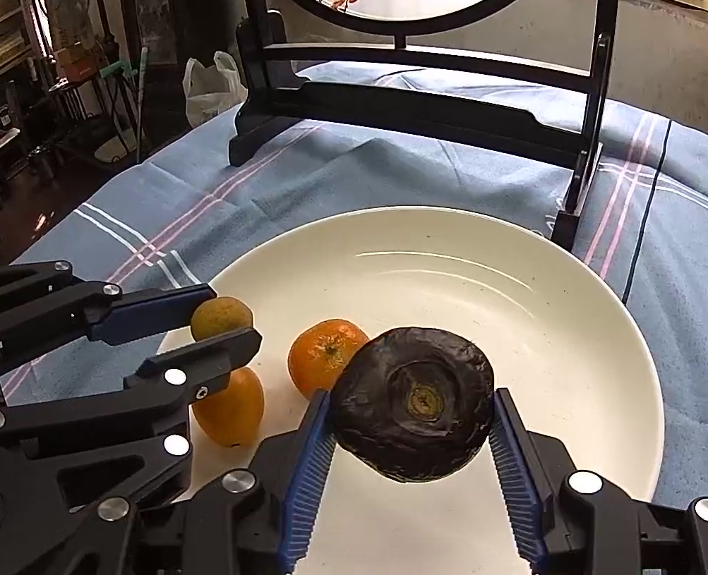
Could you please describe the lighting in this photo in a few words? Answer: Natural-looking light, with a dim background
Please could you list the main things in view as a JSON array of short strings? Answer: ["black gripper fingers with blue pads", "dark wrinkled round fruit", "orange fruits", "small brownish round fruit", "white plate", "blue tablecloth with pink and white stripes", "black stand", "white plastic bag"]
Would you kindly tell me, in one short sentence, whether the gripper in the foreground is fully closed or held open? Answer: The gripper's jaws are held apart, with an object between them.
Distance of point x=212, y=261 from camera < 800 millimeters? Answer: yes
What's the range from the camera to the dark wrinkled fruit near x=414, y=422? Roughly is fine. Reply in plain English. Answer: Close to 104 millimeters.
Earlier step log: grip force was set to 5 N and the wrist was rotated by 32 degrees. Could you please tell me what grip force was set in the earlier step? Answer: The grip force was set to 5 N.
